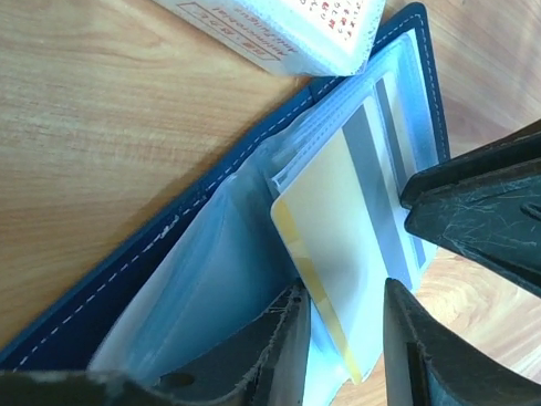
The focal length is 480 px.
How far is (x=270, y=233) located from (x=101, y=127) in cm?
5.1

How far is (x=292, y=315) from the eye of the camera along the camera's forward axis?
0.11m

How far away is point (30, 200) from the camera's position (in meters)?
0.10

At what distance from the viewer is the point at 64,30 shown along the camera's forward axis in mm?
97

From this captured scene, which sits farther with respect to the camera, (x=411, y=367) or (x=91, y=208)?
(x=91, y=208)

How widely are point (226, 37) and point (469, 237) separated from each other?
0.09 m

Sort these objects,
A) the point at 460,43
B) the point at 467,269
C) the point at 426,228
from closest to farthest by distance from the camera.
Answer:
the point at 426,228 < the point at 460,43 < the point at 467,269

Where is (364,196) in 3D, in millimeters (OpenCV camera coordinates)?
(30, -2, 151)

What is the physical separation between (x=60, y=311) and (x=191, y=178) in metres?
0.04

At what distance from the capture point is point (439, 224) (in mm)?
145

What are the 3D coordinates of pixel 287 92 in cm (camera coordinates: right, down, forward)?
(0.5, -3.1, 13.6)

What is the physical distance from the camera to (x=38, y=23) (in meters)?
0.09

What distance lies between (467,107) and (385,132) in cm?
8.2

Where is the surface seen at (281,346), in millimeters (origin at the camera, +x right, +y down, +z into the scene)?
(2, 27, 91)

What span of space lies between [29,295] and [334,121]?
8.5 centimetres

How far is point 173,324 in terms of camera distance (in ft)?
0.38

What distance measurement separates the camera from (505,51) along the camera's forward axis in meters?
0.23

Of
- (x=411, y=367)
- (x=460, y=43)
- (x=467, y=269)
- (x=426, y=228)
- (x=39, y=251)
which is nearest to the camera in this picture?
(x=411, y=367)

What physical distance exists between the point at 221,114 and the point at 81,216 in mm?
41

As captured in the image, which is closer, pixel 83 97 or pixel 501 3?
pixel 83 97

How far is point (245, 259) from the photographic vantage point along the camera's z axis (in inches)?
5.05

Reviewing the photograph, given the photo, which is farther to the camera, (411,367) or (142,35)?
(142,35)

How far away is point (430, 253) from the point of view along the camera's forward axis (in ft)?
0.63
